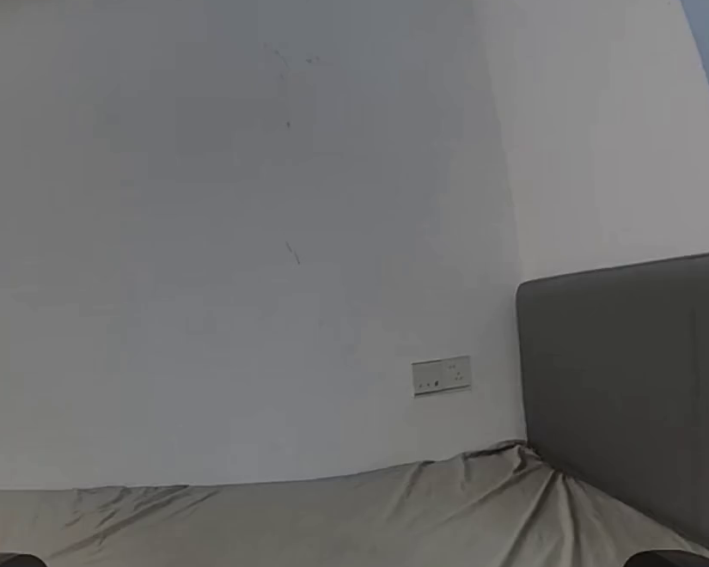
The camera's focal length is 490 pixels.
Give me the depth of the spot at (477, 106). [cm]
147.1 cm.
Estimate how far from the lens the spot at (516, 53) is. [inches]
50.9 in.
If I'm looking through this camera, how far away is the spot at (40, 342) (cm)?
126.2 cm.
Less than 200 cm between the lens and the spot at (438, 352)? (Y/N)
Y.
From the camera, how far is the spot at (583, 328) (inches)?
40.1 in.
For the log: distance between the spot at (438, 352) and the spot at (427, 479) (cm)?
37.1 cm.
